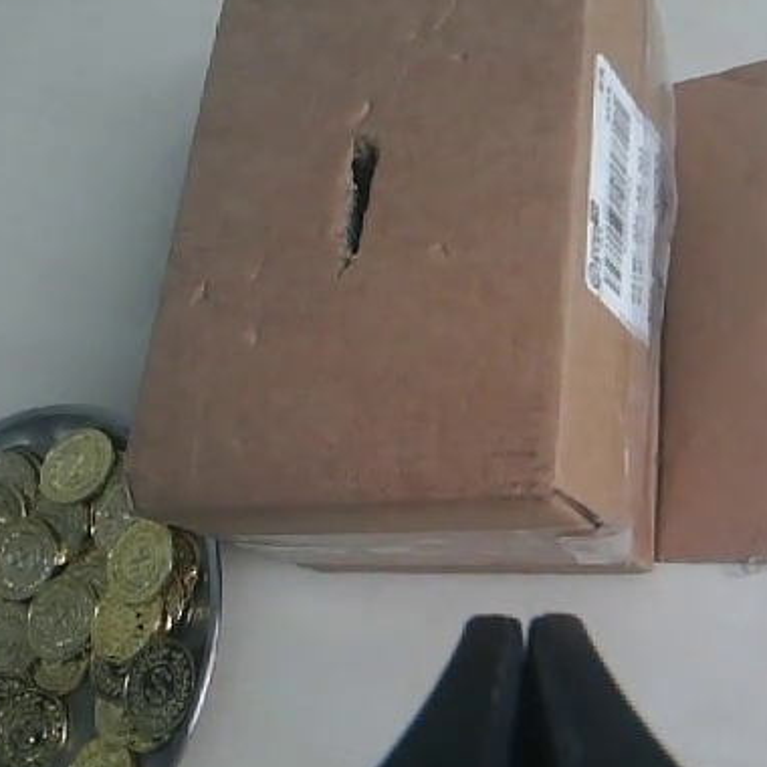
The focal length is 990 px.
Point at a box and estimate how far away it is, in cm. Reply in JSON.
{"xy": [408, 332], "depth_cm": 26.7}
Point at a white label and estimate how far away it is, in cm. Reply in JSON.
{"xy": [618, 221], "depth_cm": 28.8}
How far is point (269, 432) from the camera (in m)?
0.273
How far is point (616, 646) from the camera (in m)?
0.324
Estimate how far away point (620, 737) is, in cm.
8.8
